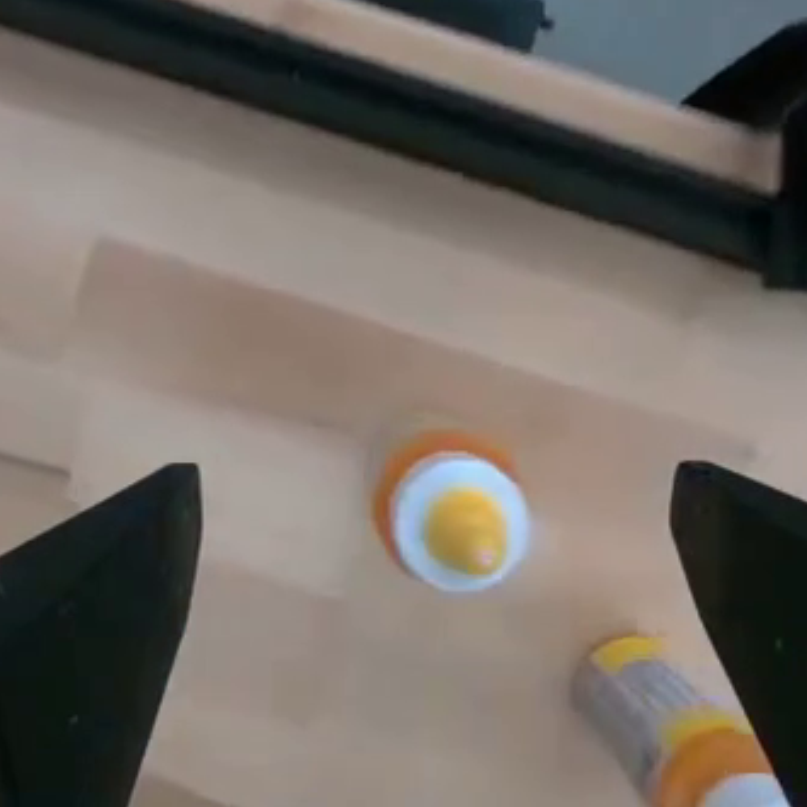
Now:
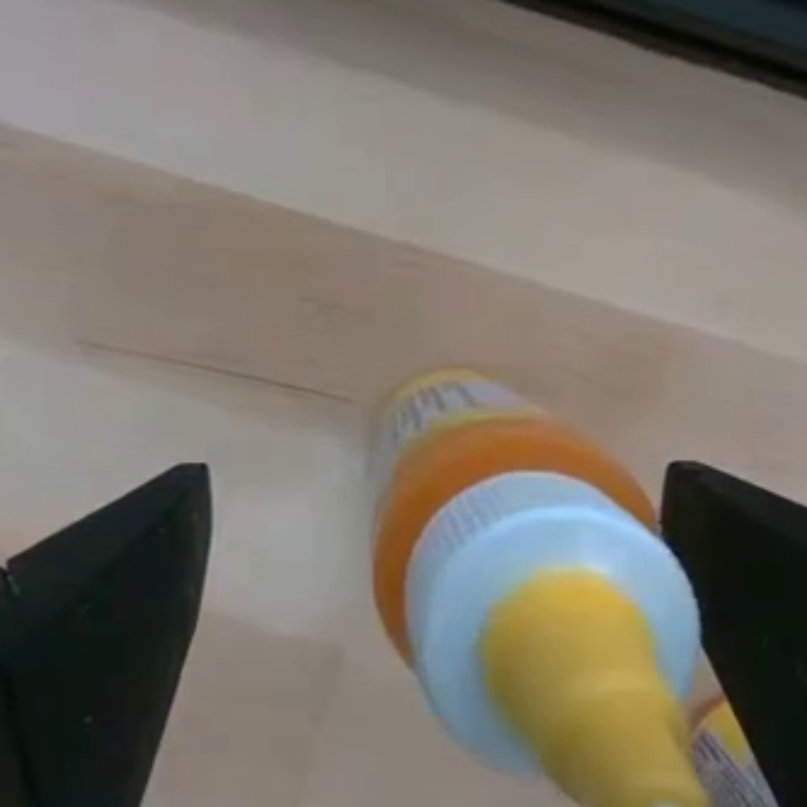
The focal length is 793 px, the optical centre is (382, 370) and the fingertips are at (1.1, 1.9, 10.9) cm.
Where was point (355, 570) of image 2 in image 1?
[358, 546]
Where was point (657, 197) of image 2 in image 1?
[552, 300]
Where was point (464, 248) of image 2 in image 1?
[430, 331]
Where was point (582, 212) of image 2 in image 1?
[505, 309]
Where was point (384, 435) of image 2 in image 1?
[377, 453]
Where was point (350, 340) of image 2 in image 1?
[356, 391]
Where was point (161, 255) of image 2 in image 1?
[235, 334]
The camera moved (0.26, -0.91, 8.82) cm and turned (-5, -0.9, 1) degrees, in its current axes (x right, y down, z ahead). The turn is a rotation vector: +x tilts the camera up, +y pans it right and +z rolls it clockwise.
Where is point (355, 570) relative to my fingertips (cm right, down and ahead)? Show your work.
In image 1: (358, 546)
Lens distortion: small
Corrected for the turn = (358, 546) rotated by (5, 0.9, -1) degrees = (373, 475)
Shift in y = 475 - 570 = -95 px
Pixels from centre = 475 - 370 = 105 px
Depth = (focal length * move down - pixels from centre * move ahead) / shift = (793 * (-0.91) - 105 * 8.82) / (-95) = (-721.63 - 926.1) / (-95) = -1647.73 / (-95) = 17.3 cm
Right of the camera = (x - centre x) * depth / focal length = (355 - 382) * 17.3 / 793 = -0.6 cm
Down from the camera = (y - centre y) * depth / focal length = (570 - 370) * 17.3 / 793 = 4.4 cm
From the fingertips = (right, down, depth) - fingertips = (-0.6, 4.4, 17.3) - (1.1, 1.9, 10.9) = (-1.7, 2.5, 6.4) cm
Between the fingers? no
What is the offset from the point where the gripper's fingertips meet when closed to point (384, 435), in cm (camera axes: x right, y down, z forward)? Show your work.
In image 1: (377, 453)
Lens distortion: small
Corrected for the turn = (377, 453) rotated by (5, 0.9, -1) degrees = (390, 383)
Shift in y = 383 - 435 = -52 px
Pixels from centre = 383 - 370 = 13 px
Depth = (focal length * move down - pixels from centre * move ahead) / shift = (793 * (-0.91) - 13 * 8.82) / (-52) = (-721.63 - 114.66) / (-52) = -836.29 / (-52) = 16.1 cm
Right of the camera = (x - centre x) * depth / focal length = (384 - 382) * 16.1 / 793 = 0.0 cm
Down from the camera = (y - centre y) * depth / focal length = (435 - 370) * 16.1 / 793 = 1.3 cm
From the fingertips = (right, down, depth) - fingertips = (0.0, 1.3, 16.1) - (1.1, 1.9, 10.9) = (-1.1, -0.6, 5.2) cm
Between the fingers? no
